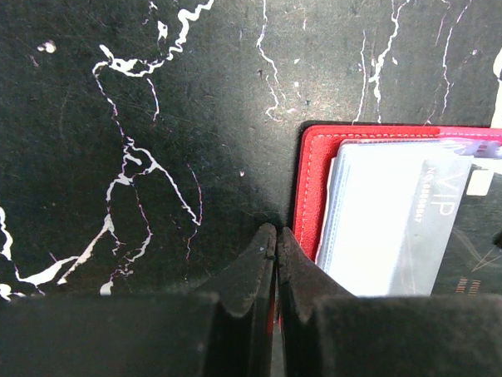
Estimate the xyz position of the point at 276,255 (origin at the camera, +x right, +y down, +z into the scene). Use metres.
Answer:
(0.009, 0.024, 0.131)

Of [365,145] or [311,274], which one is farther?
[365,145]

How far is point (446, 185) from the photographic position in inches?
5.38

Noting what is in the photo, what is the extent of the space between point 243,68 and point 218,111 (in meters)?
0.017

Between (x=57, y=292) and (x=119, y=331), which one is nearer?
(x=119, y=331)

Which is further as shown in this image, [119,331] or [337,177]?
[337,177]

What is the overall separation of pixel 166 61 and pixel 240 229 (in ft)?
0.225

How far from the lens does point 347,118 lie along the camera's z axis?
0.434 feet

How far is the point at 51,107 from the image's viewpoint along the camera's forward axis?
0.115m

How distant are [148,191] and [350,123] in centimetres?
7.9

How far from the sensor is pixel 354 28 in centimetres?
11.8

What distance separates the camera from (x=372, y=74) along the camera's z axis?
0.126 m

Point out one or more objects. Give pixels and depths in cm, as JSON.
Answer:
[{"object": "dark credit card", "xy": [475, 229], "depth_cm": 14.6}]

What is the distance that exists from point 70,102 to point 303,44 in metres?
0.076

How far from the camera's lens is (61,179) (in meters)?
0.126

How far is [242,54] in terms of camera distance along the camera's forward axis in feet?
0.382

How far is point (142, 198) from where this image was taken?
13.3 cm

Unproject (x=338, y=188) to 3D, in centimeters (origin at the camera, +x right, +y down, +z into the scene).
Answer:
(3.3, 0.0, 13.4)
